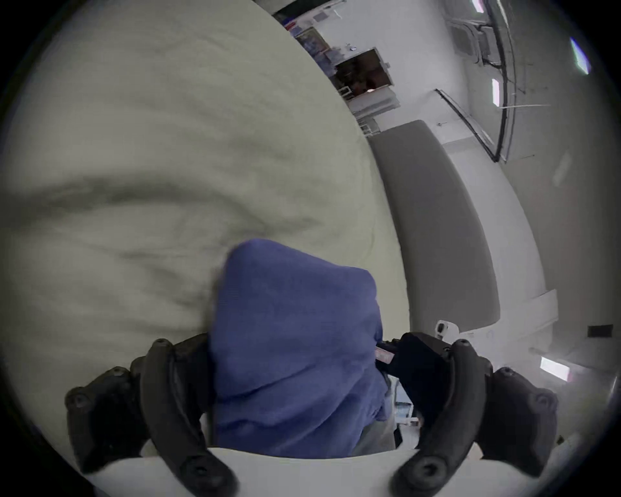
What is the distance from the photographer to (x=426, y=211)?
0.88 metres

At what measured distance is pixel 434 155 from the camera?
36.12 inches

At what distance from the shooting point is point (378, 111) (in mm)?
4848

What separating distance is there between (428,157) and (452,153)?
8.03 metres

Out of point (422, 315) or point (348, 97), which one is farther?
point (348, 97)

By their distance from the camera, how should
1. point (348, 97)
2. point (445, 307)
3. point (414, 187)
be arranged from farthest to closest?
point (348, 97) > point (414, 187) > point (445, 307)

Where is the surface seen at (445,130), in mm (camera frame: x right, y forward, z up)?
(5759, 5408, 5077)

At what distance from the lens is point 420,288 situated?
80.6 cm

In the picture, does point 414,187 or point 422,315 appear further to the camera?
point 414,187

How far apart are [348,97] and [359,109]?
1.37m

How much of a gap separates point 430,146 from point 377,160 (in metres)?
0.41

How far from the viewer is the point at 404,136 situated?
1084mm

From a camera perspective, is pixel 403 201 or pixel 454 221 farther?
pixel 403 201

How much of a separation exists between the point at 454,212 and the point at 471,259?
0.27 meters

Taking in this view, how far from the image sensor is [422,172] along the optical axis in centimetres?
94.5

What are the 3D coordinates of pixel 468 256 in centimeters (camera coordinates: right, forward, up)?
(77.9, 69.4, -3.5)

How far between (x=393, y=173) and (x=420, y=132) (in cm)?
43.7

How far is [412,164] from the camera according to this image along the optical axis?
1.00 meters

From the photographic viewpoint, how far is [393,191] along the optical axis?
41.07 inches

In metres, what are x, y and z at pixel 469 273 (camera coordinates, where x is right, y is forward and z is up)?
(0.771, 0.671, -0.118)

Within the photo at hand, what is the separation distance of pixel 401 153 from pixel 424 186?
32.7 cm

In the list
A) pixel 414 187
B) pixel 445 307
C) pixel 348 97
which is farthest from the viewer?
pixel 348 97

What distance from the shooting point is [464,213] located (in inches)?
29.40
